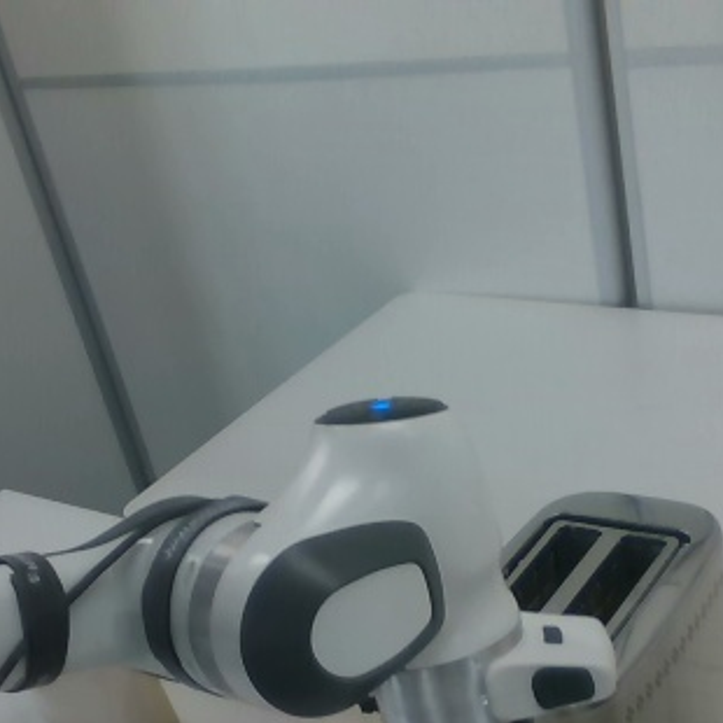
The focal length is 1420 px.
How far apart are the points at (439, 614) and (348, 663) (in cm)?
6.2
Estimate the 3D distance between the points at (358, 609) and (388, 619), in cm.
1.8
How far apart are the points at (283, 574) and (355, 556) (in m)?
0.036
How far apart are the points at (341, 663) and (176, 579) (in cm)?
9.6
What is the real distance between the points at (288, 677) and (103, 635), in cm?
12.0
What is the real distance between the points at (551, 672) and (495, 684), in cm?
3.0
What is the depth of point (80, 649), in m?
0.707
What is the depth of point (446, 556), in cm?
70.0
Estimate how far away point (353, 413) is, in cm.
69.3
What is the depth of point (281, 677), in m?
0.647
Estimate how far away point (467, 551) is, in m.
0.706
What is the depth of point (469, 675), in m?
0.722
